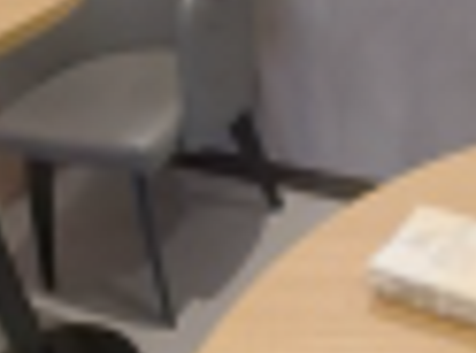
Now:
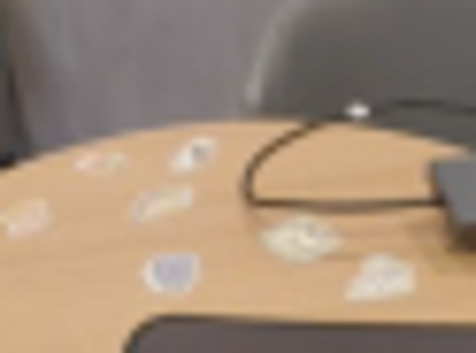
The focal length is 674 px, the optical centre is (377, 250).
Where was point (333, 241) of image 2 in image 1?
out of view
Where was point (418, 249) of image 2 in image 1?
out of view
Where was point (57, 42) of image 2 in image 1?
out of view
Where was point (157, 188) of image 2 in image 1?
out of view
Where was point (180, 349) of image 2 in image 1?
out of view
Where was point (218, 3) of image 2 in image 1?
out of view
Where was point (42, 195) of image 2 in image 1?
out of view
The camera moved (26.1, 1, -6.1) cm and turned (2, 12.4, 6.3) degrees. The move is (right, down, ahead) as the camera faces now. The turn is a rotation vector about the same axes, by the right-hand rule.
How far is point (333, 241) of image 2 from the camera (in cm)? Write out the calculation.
Same point in image 1: out of view, so can't triangulate
Depth by eye: about 38.2 cm
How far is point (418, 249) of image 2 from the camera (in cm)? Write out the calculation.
Same point in image 1: out of view, so can't triangulate
Depth by eye: about 37.5 cm
